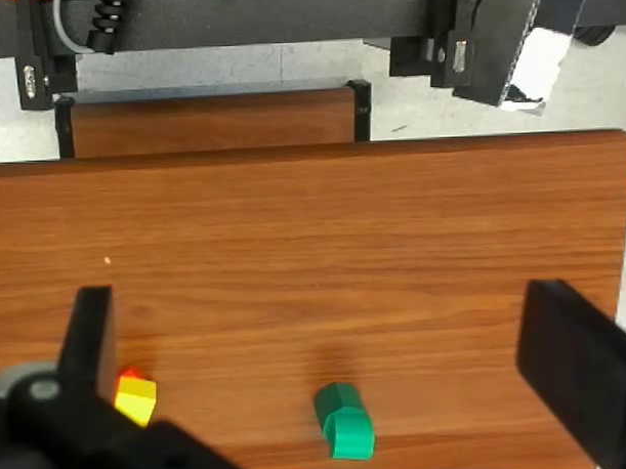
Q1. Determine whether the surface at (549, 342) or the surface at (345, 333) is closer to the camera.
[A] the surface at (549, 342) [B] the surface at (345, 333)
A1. [A] the surface at (549, 342)

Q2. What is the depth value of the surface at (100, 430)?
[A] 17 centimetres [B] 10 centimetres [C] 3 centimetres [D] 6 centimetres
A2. [B] 10 centimetres

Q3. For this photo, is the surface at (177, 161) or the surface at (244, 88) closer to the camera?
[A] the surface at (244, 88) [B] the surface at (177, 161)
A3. [B] the surface at (177, 161)

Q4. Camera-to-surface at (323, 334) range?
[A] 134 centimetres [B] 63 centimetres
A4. [B] 63 centimetres

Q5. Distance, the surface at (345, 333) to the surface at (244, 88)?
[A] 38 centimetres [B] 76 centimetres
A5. [B] 76 centimetres

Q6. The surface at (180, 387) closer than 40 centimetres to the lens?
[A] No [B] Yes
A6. [A] No

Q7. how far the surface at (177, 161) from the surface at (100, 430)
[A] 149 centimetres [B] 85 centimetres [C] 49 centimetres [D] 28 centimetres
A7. [C] 49 centimetres

